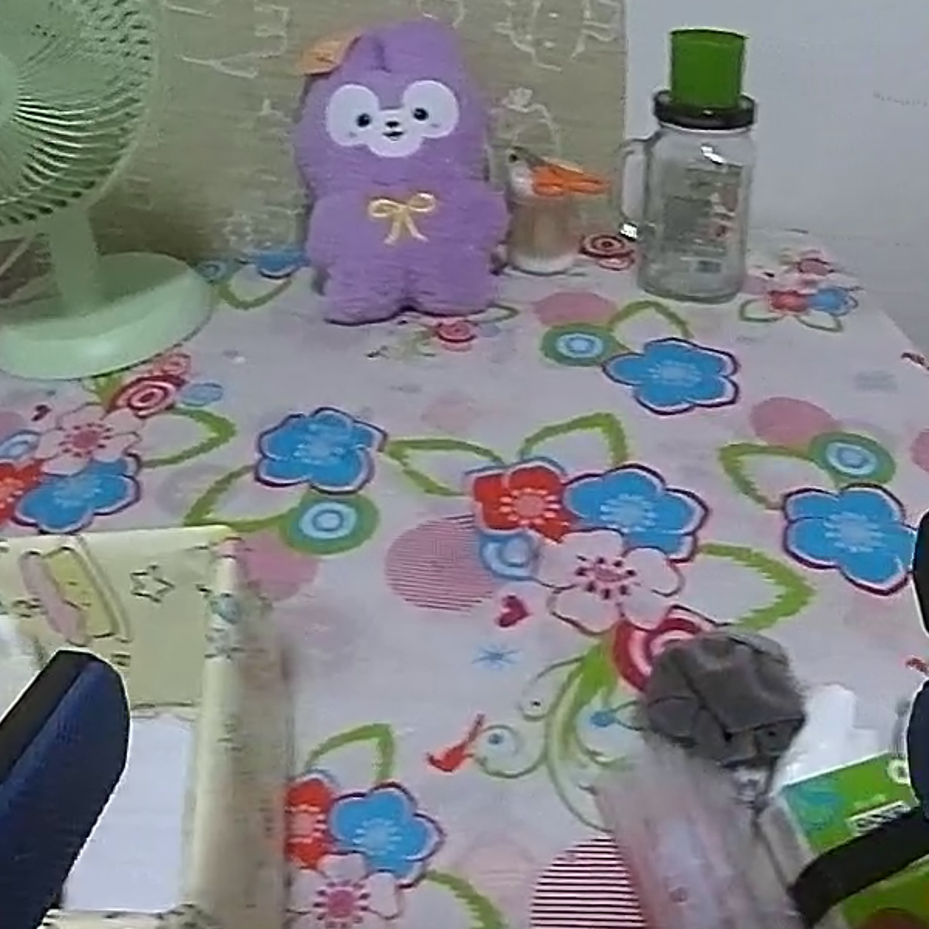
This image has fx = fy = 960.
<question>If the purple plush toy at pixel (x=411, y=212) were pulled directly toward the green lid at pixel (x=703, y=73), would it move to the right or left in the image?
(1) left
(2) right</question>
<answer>(2)</answer>
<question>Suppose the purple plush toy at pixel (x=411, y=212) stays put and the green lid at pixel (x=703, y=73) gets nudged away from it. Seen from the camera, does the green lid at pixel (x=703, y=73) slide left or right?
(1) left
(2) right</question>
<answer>(2)</answer>
